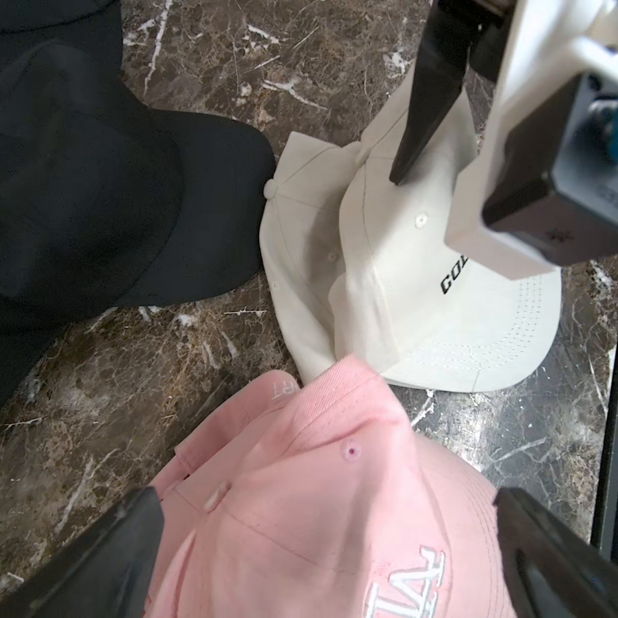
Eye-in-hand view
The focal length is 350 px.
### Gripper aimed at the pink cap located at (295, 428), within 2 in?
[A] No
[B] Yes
B

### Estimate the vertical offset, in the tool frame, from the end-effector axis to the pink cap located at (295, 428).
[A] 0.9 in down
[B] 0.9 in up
A

